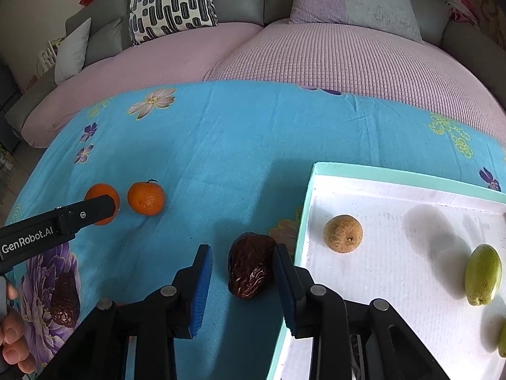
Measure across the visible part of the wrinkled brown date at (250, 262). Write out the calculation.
Physical size ≈ 4.0 cm
Opposite edges: (247, 299), (253, 232)
Apparent size = √((253 − 247)² + (299 − 232)²) = 67 px
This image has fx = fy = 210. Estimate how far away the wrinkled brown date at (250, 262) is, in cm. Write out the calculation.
Distance = focal length × physical size ÷ apparent size = 210 × 4.0 ÷ 67 = 12.5 cm
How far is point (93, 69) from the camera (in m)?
0.73
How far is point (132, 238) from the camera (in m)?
0.18
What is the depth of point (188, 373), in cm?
10.6
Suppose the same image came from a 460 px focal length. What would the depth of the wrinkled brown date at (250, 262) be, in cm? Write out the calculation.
Distance = focal length × physical size ÷ apparent size = 460 × 4.0 ÷ 67 = 27.5 cm
